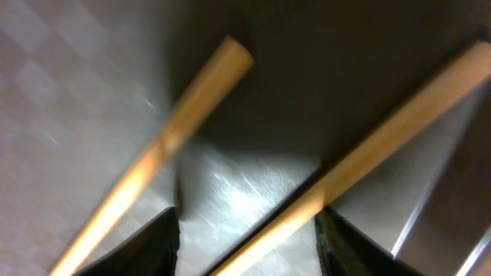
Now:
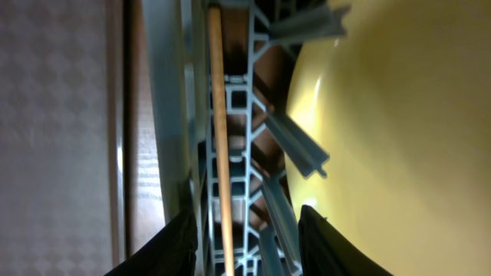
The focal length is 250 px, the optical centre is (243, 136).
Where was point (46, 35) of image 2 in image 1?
[379, 10]
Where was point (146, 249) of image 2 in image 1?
on the gripper
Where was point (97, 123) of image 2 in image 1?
[408, 192]
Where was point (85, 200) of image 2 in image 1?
out of view
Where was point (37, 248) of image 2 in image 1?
out of view
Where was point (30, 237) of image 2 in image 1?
out of view
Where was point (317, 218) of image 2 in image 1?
on the gripper
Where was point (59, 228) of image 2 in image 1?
out of view
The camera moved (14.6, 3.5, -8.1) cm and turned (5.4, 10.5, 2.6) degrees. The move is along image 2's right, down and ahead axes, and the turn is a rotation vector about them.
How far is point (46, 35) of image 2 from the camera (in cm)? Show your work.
Match in image 1: (379, 10)
Lens distortion: small
Without the rotation = (379, 10) rotated by (-5.4, -10.5, -2.6) degrees = (316, 42)
Shift in x = 316 - 46 = 270 px
Pixels from centre = 316 - 243 = 73 px
Depth = (focal length * move right - pixels from centre * move ahead) / shift = (250 * 14.6 - 73 * (-8.1)) / 270 = (3650 - (-591.3)) / 270 = 4241.3 / 270 = 15.7 cm
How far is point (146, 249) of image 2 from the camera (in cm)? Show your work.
Match in image 1: it moves with the camera, so can't triangulate
Depth by eye ≈ 6.3 cm
